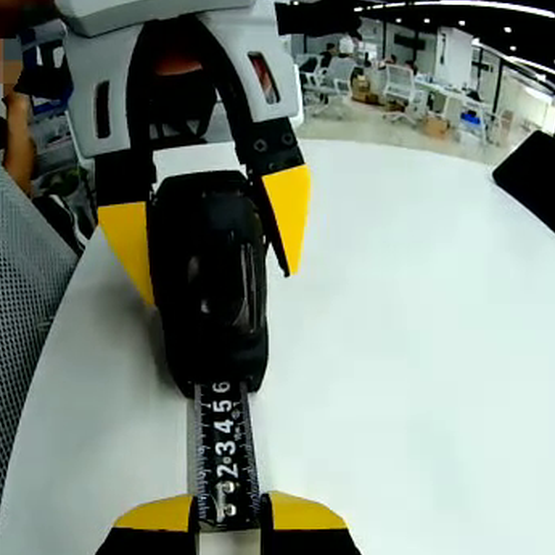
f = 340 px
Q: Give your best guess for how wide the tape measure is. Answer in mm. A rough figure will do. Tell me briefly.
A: About 23 millimeters, judging by the image.
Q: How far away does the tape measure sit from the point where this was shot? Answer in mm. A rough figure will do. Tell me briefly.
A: Around 129 millimeters.
